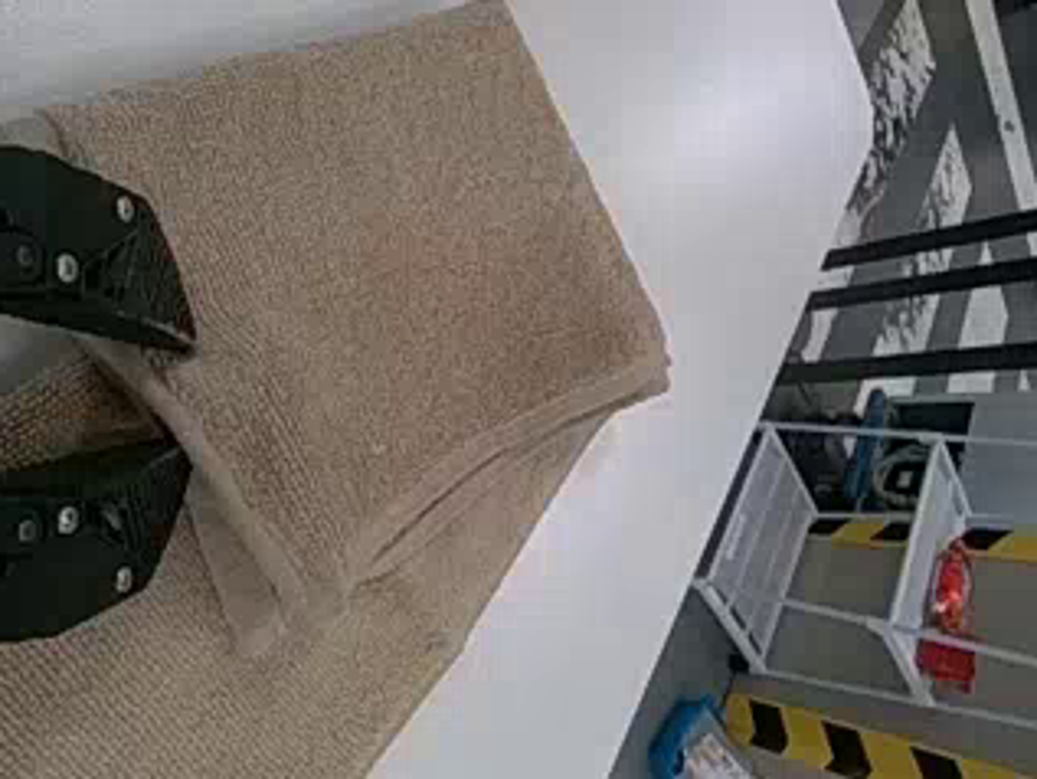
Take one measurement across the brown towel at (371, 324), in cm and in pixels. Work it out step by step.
Real span ≈ 16.1 cm
Edges: (242, 61), (462, 511)
Span in pixels = √((462 − 242)² + (511 − 61)²) = 501 px
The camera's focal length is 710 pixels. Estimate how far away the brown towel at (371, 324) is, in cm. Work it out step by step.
Distance = focal length × real span / span in pixels = 710 × 16.1 / 501 = 22.8 cm
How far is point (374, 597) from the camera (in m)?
0.239
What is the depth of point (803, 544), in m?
2.110
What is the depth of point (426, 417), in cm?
24.4
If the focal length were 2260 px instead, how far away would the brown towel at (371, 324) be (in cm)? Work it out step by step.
Distance = focal length × real span / span in pixels = 2260 × 16.1 / 501 = 72.6 cm
